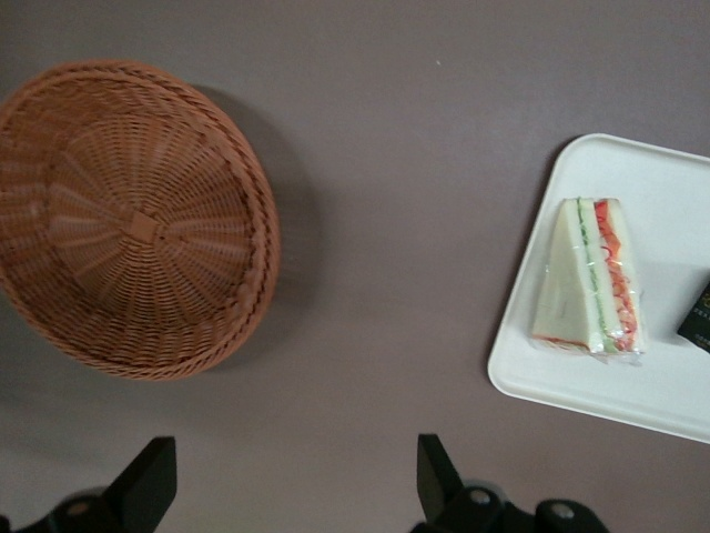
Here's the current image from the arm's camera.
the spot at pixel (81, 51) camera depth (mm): 405
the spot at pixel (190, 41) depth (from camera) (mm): 394
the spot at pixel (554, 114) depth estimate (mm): 384
